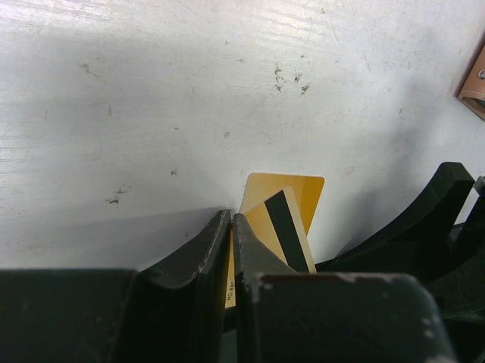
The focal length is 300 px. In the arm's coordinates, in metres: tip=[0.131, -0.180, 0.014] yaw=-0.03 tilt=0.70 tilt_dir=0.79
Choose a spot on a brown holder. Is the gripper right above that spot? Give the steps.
Brown holder: at (472, 94)
Where the gripper would land: (227, 215)
Error right in the image ≈ 0.180 m
Error up in the image ≈ 0.053 m
Image right, in the arm's axes = (cos(yaw), sin(yaw)) = (cos(-0.03), sin(-0.03)) = (1.000, -0.030)
Image up, in the arm's axes = (-sin(yaw), cos(yaw)) = (0.030, 1.000)
Move = error right × image right + error up × image up = 0.180 × (1.000, -0.030) + 0.053 × (0.030, 1.000) = (0.182, 0.048) m
Goal = tip + move = (0.131, -0.180) + (0.182, 0.048) = (0.313, -0.132) m
Length of the move = √(0.182² + 0.048²) = 0.188 m
Lined up (within 0.02 m)? 0.188 ≥ 0.02, so no
